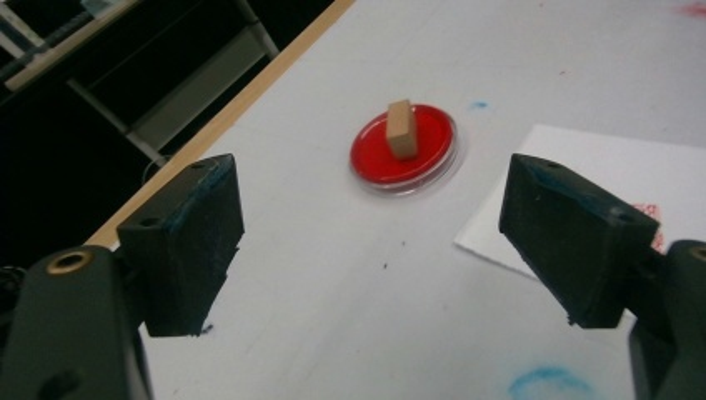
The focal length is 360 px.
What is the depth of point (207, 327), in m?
0.244
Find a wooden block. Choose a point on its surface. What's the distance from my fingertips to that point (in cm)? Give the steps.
Where the fingertips would meet: at (369, 184), depth ≈ 10.8 cm
Wooden block: at (400, 127), depth ≈ 23.2 cm
Ahead = object depth - fingertip depth = 23.2 - 10.8 = 12.4 cm
Right of the fingertips ≈ 2.6 cm
Down from the fingertips ≈ -4.2 cm
Distance = sqrt(ahead^2 + right^2 + down^2) = sqrt(12.4^2 + 2.6^2 + (-4.2)^2) = 13.3 cm
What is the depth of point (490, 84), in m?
0.281
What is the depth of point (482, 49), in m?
0.311
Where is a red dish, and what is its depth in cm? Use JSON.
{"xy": [373, 152], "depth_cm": 26.6}
